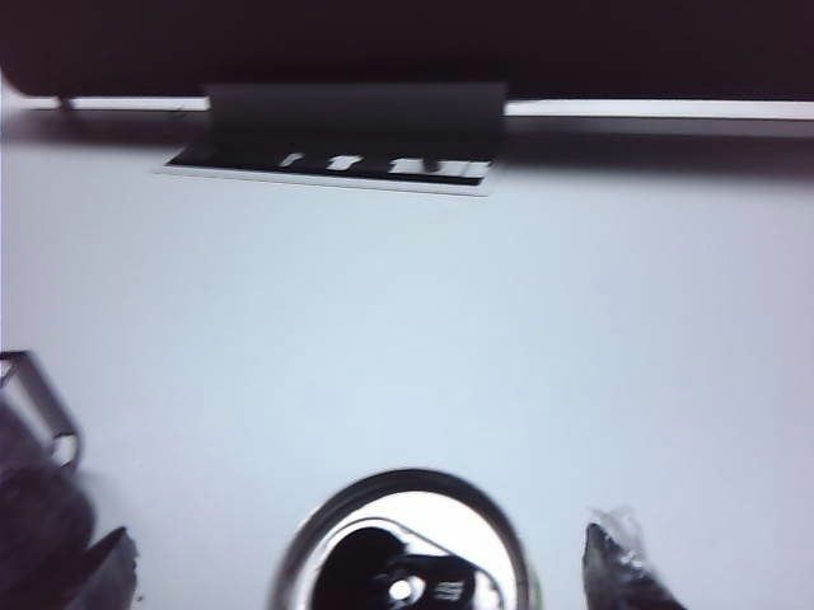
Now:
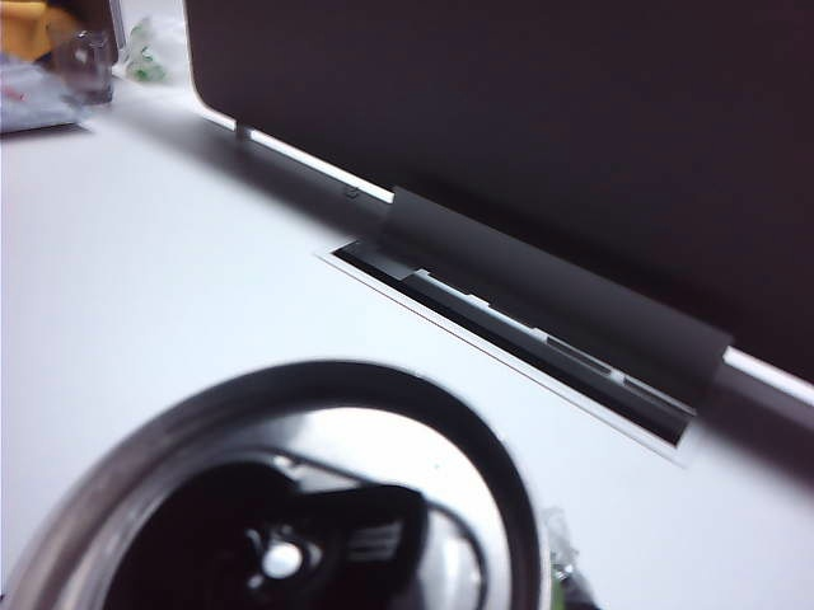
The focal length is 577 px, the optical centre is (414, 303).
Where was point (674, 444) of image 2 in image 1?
[478, 183]
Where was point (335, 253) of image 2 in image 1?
[169, 163]
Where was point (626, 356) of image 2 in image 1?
[435, 142]
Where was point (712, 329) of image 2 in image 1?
[487, 84]
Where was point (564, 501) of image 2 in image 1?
[389, 253]
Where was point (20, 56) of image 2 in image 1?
out of view
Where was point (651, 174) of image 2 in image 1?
out of view
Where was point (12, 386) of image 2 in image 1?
out of view
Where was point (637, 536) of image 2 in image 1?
[449, 252]
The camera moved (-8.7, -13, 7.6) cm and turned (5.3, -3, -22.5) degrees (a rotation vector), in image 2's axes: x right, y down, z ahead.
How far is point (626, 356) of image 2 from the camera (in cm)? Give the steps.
Same point in image 1: (435, 142)
Lens distortion: small
Without the rotation = (435, 142) rotated by (-5.3, 3, 22.5) degrees = (513, 222)
Shift in y = 222 - 356 = -134 px
Pixels from centre = 222 - 303 = -81 px
Depth = (focal length * move down - pixels from centre * move ahead) / shift = (577 * (-13) - (-81) * 7.6) / (-134) = (-7501 - (-615.6)) / (-134) = -6885.4 / (-134) = 51.4 cm
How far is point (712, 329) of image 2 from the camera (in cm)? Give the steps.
Same point in image 1: (487, 84)
Lens distortion: small
Without the rotation = (487, 84) rotated by (-5.3, 3, 22.5) degrees = (582, 189)
Shift in y = 189 - 329 = -140 px
Pixels from centre = 189 - 303 = -114 px
Depth = (focal length * move down - pixels from centre * move ahead) / shift = (577 * (-13) - (-114) * 7.6) / (-140) = (-7501 - (-866.4)) / (-140) = -6634.6 / (-140) = 47.4 cm
